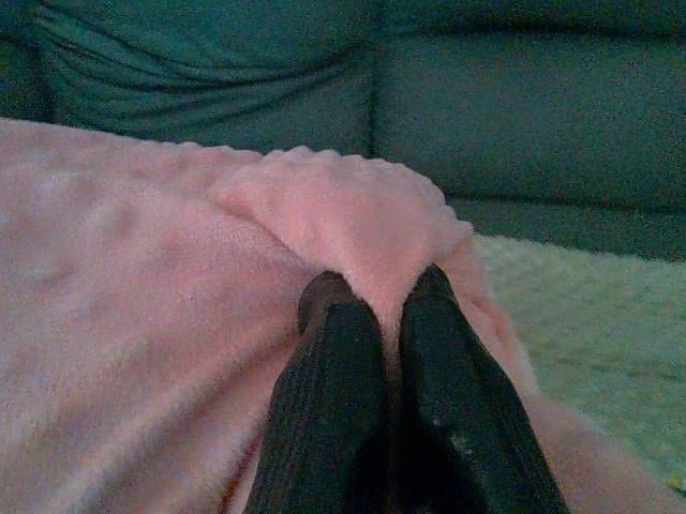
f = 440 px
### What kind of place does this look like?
It looks like a spot on or beside a dark green couch, with soft fabrics spread out in front of it.

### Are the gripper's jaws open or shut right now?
Nearly closed, pinching pink fabric

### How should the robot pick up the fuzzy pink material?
Pinch a fold of it firmly and lift slowly so it doesn't slip or snag.

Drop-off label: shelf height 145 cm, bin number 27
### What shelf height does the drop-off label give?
145 cm

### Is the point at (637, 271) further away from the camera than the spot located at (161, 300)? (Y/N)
Y

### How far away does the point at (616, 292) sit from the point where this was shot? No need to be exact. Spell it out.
three hundred eighty-seven millimetres

